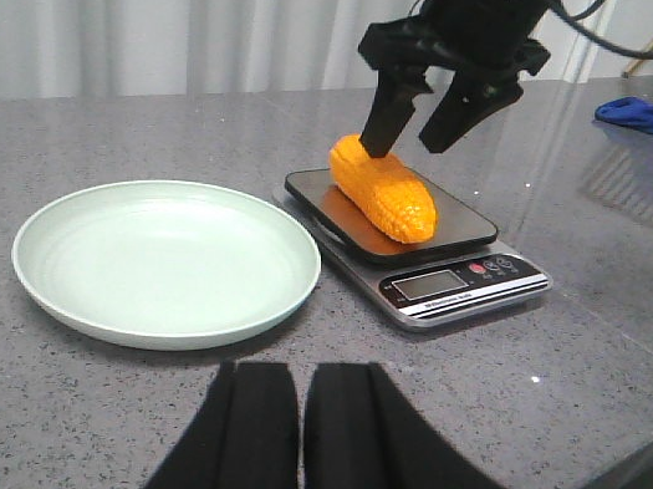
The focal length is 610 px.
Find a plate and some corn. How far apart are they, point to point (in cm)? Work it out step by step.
Plate: at (148, 265), depth ≈ 42.2 cm
Corn: at (392, 197), depth ≈ 43.2 cm
Offset across the image ≈ 17.7 cm
Depth offset = 43.2 − 42.2 = 1.0 cm
Total distance = √(offset across the image² + depth offset²) = √(17.7² + 1.0²) = 17.7 cm
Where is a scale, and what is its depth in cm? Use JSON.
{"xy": [458, 275], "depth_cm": 44.0}
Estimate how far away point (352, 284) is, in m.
0.447
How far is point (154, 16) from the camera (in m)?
0.716
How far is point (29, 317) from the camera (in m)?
0.365
